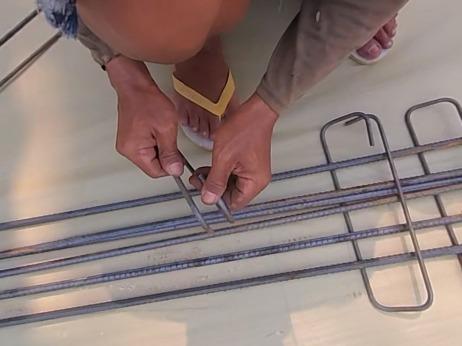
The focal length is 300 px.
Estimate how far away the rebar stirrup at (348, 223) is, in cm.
46.2
